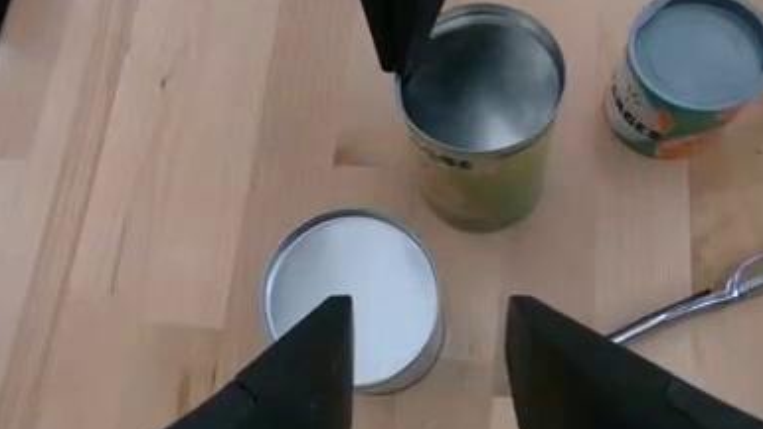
If the green-yellow can seen at <481, 89> is towed to the right on screen, is it being pulled toward the blue-topped can seen at <696, 70>? Yes
If the blue-topped can seen at <696, 70> were exchanged with the green-yellow can seen at <481, 89>, would the blue-topped can seen at <696, 70> have to travel rightward in the camera's view? No
